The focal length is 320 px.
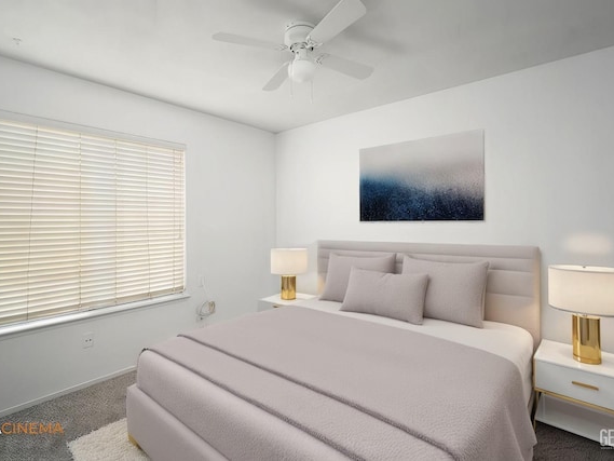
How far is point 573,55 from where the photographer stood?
2366 millimetres

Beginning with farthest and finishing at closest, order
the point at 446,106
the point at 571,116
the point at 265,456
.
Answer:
the point at 446,106 → the point at 571,116 → the point at 265,456

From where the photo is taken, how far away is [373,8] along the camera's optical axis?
5.82 ft

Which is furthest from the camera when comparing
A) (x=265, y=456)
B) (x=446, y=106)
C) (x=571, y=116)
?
(x=446, y=106)

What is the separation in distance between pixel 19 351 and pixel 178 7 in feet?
8.45

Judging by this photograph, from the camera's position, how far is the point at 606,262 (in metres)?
2.28

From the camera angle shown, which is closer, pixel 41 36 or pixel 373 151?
pixel 41 36

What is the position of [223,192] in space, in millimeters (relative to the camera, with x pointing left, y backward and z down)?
(956, -3687, -433)

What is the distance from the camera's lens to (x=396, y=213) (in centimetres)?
323

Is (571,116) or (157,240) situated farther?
(157,240)

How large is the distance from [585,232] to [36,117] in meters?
4.07

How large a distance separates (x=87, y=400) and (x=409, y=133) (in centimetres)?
355

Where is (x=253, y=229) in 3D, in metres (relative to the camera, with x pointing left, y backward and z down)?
(0.68, -4.02, -0.01)

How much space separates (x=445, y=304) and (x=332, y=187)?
5.89 feet

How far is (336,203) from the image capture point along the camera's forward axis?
3708 millimetres

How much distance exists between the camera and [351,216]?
11.7ft

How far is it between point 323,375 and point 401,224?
78.9 inches

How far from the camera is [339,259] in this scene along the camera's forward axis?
323 cm

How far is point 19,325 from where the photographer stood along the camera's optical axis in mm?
2323

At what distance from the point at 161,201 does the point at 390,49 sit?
95.0 inches

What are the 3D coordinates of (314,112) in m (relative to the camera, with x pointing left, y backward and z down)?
(-0.08, -3.49, -1.27)

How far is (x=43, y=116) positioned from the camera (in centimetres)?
240

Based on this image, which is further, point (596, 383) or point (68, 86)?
point (68, 86)
